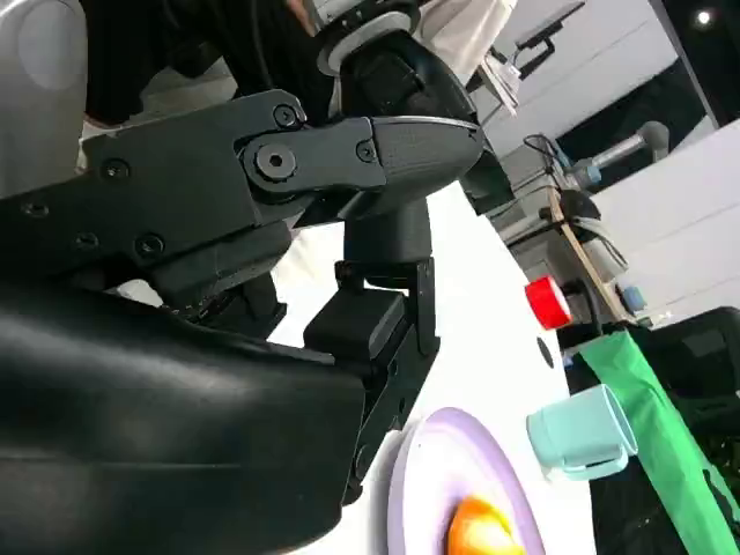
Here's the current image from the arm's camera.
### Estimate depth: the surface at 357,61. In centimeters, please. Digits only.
16.4

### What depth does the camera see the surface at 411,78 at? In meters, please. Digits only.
0.156

